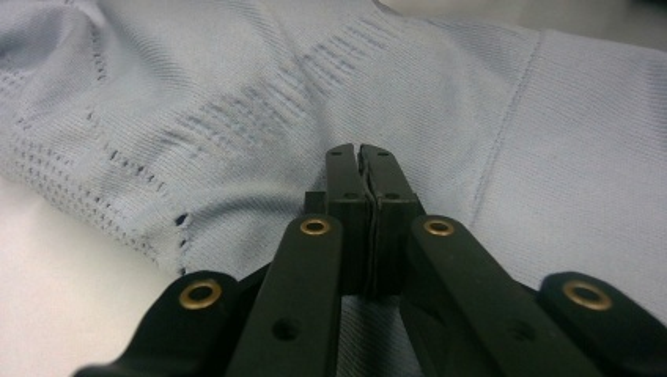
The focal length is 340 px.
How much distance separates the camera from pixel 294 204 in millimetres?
117

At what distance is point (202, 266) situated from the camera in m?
0.100

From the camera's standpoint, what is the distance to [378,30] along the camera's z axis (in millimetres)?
156

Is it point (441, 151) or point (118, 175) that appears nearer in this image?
point (118, 175)

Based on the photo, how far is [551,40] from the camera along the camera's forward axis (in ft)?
0.465

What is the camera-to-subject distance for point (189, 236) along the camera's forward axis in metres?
0.104

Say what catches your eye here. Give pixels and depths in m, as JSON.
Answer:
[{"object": "knit cloth", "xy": [552, 118], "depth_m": 0.126}]

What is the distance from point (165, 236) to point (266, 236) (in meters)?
0.030

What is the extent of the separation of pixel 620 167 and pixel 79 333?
191mm

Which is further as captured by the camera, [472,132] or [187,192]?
[472,132]

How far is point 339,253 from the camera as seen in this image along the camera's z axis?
0.227 feet

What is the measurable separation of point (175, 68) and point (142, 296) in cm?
8.6

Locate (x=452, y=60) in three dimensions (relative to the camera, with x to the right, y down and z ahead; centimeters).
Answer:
(5.2, -5.7, 15.0)

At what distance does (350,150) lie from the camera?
113 mm

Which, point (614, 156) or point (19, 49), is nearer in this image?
point (614, 156)

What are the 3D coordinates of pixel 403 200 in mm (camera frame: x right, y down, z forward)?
(17, 3, 85)

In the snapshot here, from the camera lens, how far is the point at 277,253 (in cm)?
6.9

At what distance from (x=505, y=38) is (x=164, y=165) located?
0.480ft
